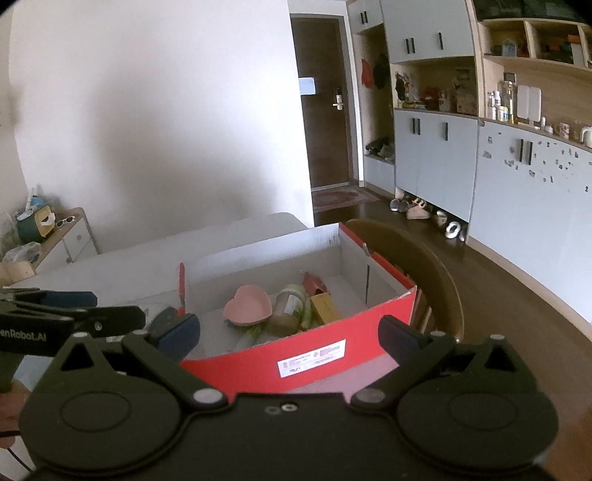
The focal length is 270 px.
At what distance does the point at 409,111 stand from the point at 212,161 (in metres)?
1.873

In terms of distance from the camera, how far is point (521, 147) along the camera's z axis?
49.58 inches

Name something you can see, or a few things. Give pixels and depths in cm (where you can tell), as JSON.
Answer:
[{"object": "wooden chair", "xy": [418, 259], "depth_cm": 54.3}, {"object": "white label", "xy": [313, 359]}]

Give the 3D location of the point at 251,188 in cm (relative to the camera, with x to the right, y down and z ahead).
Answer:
(-20.1, -35.4, 129.4)

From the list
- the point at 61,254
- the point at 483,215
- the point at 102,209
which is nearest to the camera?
the point at 61,254

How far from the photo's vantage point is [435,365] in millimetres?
69

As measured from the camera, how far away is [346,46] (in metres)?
2.188

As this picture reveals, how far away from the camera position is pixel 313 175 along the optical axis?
9.213 feet

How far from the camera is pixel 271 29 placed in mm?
929

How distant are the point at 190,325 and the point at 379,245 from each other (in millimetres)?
566

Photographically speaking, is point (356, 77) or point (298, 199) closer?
point (298, 199)

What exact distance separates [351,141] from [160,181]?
2225 millimetres

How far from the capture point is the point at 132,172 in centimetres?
105.7

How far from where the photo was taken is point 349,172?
2.936 meters

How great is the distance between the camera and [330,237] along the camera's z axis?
0.434 meters

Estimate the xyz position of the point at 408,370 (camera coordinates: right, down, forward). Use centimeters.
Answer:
(3.2, 3.0, 6.9)

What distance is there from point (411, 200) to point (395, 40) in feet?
5.167
